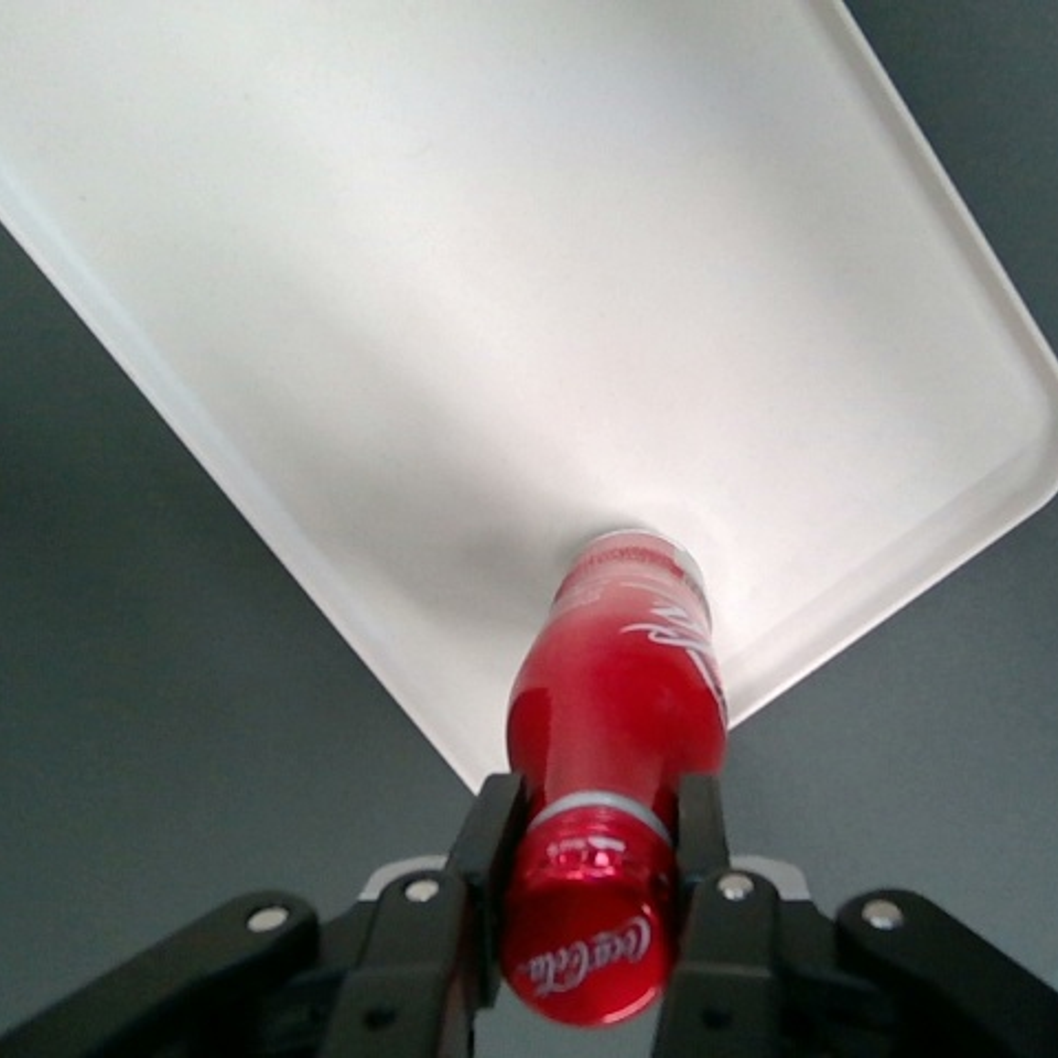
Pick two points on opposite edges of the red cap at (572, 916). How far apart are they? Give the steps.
Real size ≈ 2.3 cm
Opposite edges: (505, 916), (668, 916)
Size in pixels = 668 - 505 = 163 px
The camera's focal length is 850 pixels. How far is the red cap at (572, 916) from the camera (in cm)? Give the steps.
Depth = focal length * real size / size in pixels = 850 * 2.3 / 163 = 12.0 cm
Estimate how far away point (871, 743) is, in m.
0.339
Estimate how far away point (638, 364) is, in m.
0.302
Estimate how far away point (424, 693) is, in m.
0.313
